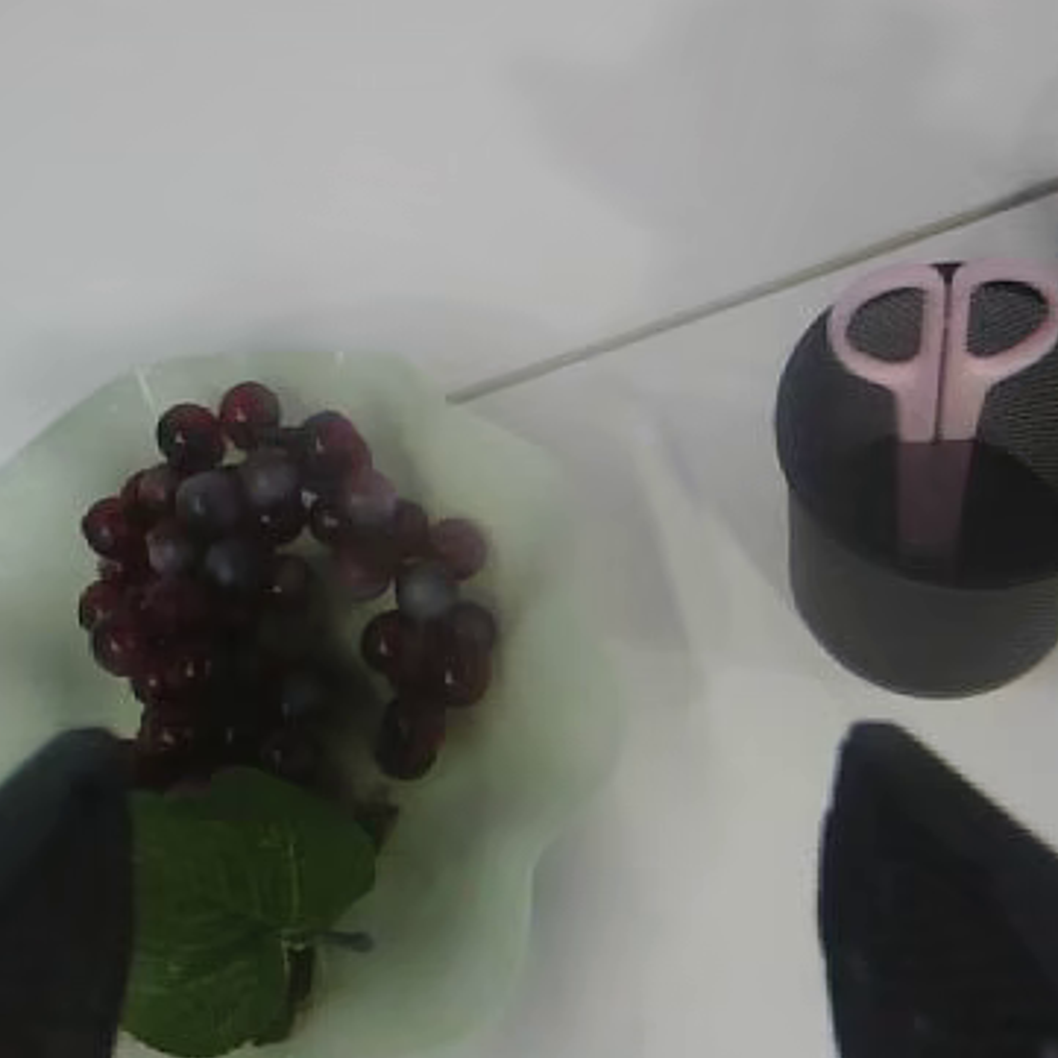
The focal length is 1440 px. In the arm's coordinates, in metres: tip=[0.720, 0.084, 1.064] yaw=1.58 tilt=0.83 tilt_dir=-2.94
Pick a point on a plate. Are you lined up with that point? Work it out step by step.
Plate: pixel (523, 757)
Where the gripper would land if lowered vertically: (690, 1041)
Error right in the image ≈ -0.040 m
Error up in the image ≈ 0.070 m
Image right, in the arm's axes = (cos(yaw), sin(yaw)) = (cos(1.58), sin(1.58)) = (-0.009, 1.000)
Image up, in the arm's axes = (-sin(yaw), cos(yaw)) = (-1.000, -0.009)
Move = error right × image right + error up × image up = -0.040 × (-0.009, 1.000) + 0.070 × (-1.000, -0.009) = (-0.070, -0.041) m
New position = tip + move = (0.720, 0.084) + (-0.070, -0.041) = (0.650, 0.043) m
Length of the move = √((-0.070)² + (-0.041)²) = 0.081 m
Lined up (within 0.02 m)? 0.081 ≥ 0.02, so no
